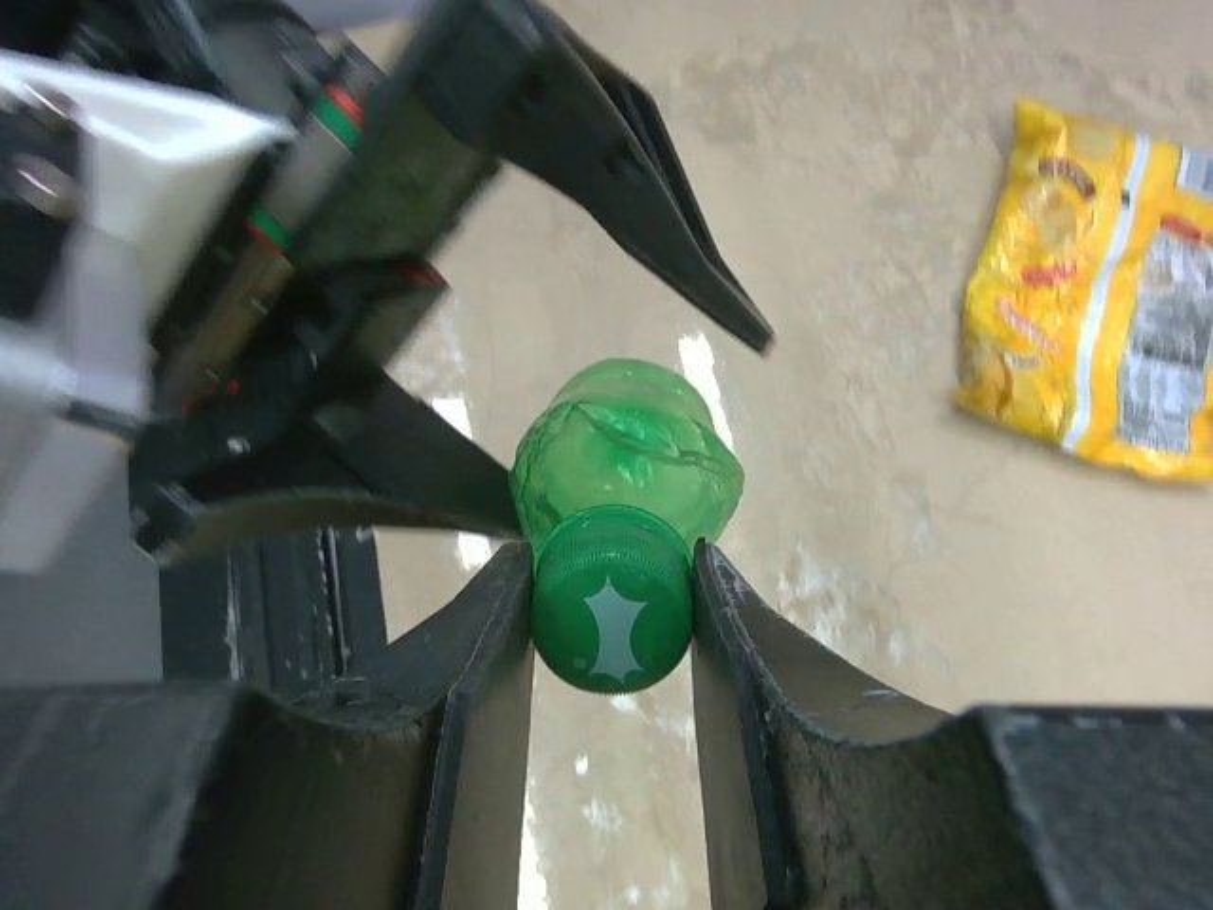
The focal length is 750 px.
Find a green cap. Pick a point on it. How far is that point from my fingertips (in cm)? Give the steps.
Where the fingertips would meet: at (614, 556), depth ≈ 14.9 cm
Green cap: at (613, 567), depth ≈ 12.8 cm
Ahead = object depth − fingertip depth = 12.8 − 14.9 = -2.1 cm
Right of the fingertips ≈ 0.0 cm
Down from the fingertips ≈ 0.0 cm
Total distance = √(ahead² + right² + down²) = √((-2.1)² + 0.0² + 0.0²) = 2.1 cm
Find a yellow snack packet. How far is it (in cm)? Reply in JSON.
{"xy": [1088, 302], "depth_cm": 48.2}
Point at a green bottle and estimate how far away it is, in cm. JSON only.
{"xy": [626, 474], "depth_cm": 16.4}
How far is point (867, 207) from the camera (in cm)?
52.9
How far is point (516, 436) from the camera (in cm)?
50.3
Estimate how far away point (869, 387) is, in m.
0.496
